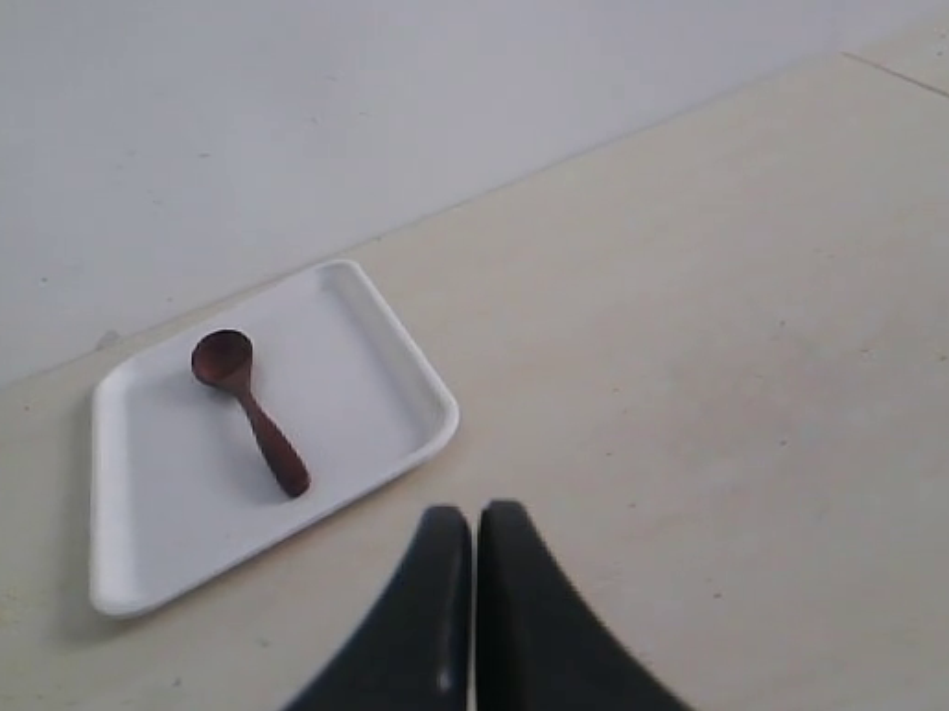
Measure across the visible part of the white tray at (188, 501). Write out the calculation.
Physical span ≈ 19.7 cm
Edges: (93, 509), (412, 340)
Span in pixels = √((412 - 93)² + (509 - 340)²) = 361 px
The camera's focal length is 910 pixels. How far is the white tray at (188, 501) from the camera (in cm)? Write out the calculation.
Distance from the camera = focal length · physical span / span in pixels = 910 · 19.7 / 361 = 49.7 cm
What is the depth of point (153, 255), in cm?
66.6
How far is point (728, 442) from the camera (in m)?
0.393
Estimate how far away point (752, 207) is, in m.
0.545
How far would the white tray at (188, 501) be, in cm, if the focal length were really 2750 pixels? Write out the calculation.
Distance from the camera = focal length · physical span / span in pixels = 2750 · 19.7 / 361 = 150.1 cm
